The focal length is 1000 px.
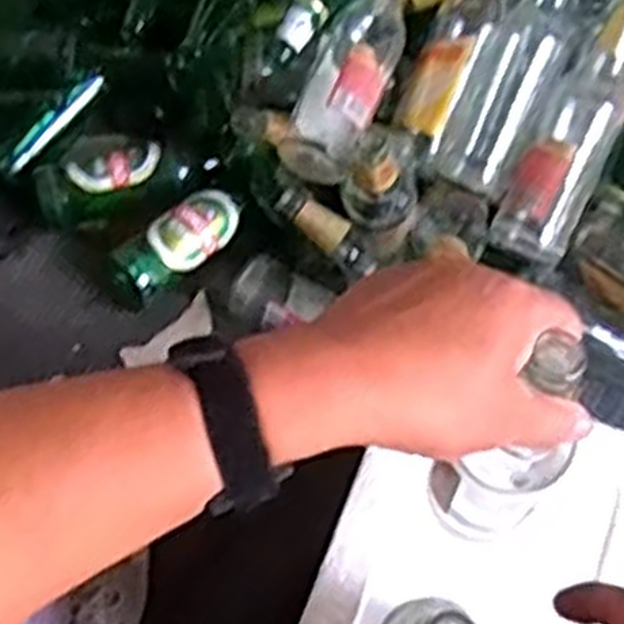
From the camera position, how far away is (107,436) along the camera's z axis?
1.162ft

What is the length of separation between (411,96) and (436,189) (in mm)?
90

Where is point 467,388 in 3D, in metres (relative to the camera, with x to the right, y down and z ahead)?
(0.062, 0.030, 0.405)

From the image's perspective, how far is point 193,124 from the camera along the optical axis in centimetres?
109.1

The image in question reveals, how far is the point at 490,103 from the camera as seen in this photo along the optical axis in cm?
91.7

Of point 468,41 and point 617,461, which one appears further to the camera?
point 468,41

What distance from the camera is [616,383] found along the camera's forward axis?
98.2 centimetres

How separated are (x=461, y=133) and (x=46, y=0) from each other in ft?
1.44

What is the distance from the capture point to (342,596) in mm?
747

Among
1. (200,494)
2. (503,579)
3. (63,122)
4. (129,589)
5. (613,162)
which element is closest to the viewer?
(200,494)

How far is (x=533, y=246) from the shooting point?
0.90 m

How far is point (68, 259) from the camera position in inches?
41.12

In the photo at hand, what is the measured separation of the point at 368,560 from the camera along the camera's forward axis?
2.486ft

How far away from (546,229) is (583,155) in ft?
0.24

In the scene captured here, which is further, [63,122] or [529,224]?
[63,122]

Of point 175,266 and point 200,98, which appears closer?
point 175,266

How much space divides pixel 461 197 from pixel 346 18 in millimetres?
197

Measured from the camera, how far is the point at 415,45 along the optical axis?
980 millimetres

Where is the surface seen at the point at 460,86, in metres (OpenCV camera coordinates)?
(0.138, -0.209, 0.921)

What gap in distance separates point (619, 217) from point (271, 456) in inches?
27.03

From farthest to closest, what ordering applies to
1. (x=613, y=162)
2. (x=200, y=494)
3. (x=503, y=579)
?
(x=613, y=162) → (x=503, y=579) → (x=200, y=494)

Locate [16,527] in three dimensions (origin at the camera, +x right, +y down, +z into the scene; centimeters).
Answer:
(-9.9, 7.2, 34.0)

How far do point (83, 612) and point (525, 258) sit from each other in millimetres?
478
